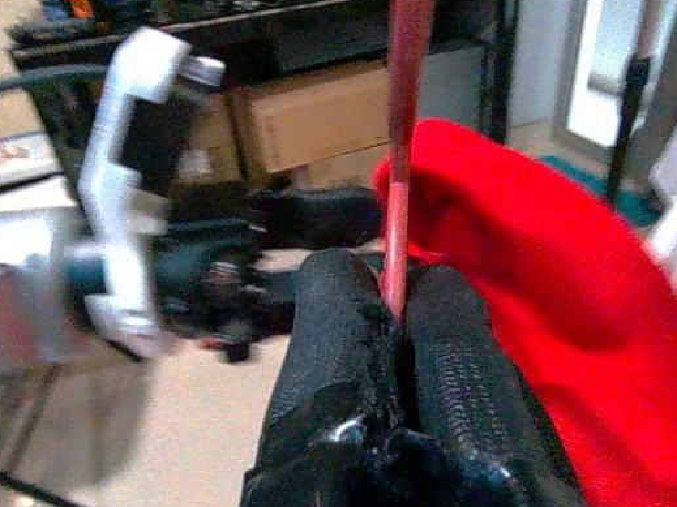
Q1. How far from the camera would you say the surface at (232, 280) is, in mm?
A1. 190 millimeters

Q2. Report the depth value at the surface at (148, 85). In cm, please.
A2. 16.1 centimeters

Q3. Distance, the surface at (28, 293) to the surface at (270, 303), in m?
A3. 0.090 meters

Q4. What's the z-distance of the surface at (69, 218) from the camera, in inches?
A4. 8.2 inches

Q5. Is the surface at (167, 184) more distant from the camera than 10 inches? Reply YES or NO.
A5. NO

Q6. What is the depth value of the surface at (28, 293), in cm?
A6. 19.7 centimeters

